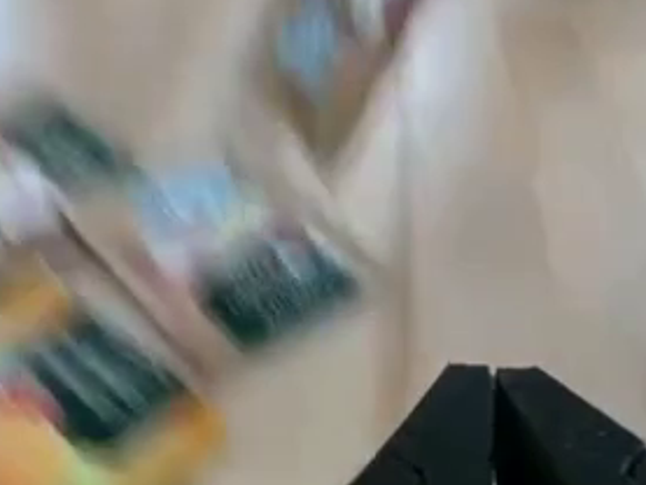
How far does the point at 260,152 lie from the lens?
0.880 ft

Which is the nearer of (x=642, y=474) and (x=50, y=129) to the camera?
(x=642, y=474)

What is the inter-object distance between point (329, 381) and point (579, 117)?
7.76 inches

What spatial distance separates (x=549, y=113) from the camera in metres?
0.326

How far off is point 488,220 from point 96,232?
126 millimetres

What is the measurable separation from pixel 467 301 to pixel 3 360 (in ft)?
0.403

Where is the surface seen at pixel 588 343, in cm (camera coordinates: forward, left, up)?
(21.6, -7.9, -3.0)

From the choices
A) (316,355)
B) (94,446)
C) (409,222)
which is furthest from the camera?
(409,222)

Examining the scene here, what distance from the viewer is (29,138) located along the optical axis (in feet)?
0.794

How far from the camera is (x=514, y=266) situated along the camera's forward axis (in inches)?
9.38

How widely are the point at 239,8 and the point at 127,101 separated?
101mm

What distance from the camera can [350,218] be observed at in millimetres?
247

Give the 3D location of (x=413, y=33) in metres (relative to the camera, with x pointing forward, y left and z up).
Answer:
(0.368, -0.045, 0.102)

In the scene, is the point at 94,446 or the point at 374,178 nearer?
the point at 94,446

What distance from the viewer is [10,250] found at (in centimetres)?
20.5

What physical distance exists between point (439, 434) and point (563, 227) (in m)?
0.198

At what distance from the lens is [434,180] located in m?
0.270

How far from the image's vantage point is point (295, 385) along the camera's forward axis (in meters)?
0.189

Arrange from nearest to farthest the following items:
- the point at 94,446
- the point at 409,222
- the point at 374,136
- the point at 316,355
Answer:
1. the point at 94,446
2. the point at 316,355
3. the point at 409,222
4. the point at 374,136

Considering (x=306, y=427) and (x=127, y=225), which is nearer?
(x=306, y=427)

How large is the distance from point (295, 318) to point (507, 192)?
107 mm

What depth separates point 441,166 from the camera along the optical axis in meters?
0.279

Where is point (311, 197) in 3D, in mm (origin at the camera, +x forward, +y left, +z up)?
(252, 3, 15)
